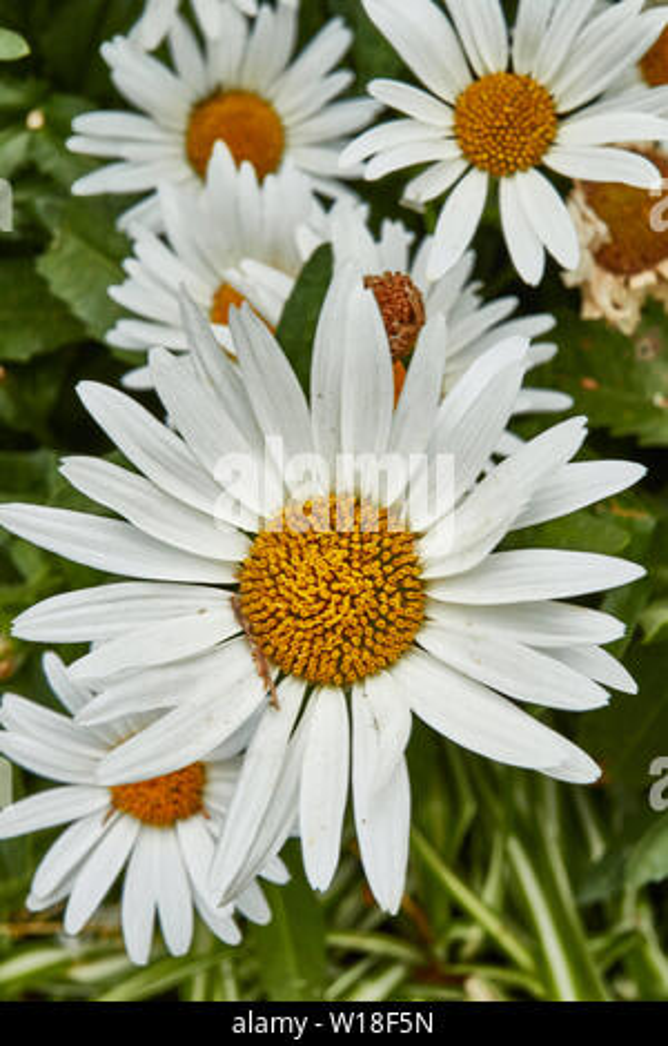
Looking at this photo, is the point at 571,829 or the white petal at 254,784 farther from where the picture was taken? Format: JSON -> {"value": "point at 571,829"}
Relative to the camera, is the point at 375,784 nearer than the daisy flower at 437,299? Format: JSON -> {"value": true}
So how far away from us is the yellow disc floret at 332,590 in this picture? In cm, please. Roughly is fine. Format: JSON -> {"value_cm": 25}
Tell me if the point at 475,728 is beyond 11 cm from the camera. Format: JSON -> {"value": true}
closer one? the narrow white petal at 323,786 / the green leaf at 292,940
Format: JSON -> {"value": "narrow white petal"}
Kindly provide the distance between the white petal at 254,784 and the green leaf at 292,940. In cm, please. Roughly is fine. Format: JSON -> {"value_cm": 6}
